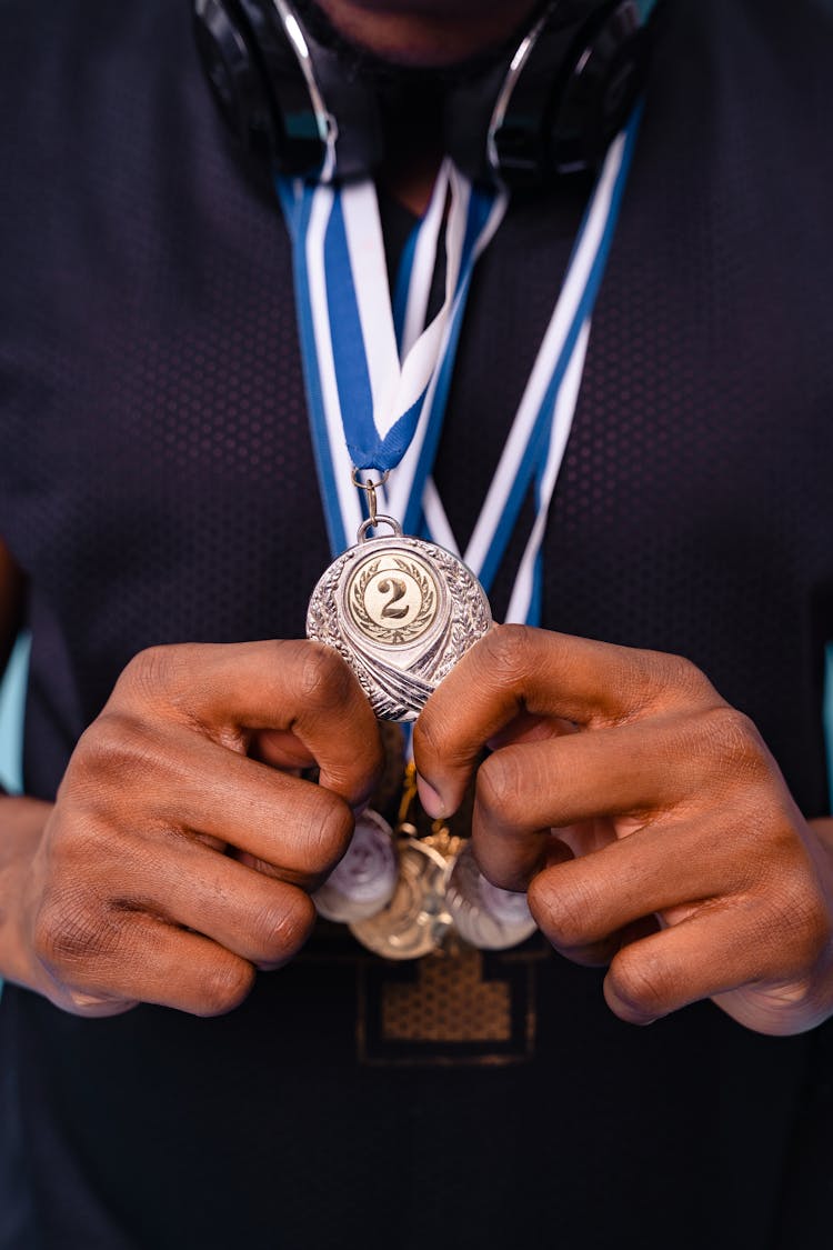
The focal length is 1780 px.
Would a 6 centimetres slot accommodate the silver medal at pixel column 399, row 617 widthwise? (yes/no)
yes
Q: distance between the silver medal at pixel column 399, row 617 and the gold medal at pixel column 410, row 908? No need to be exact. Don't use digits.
thirteen centimetres
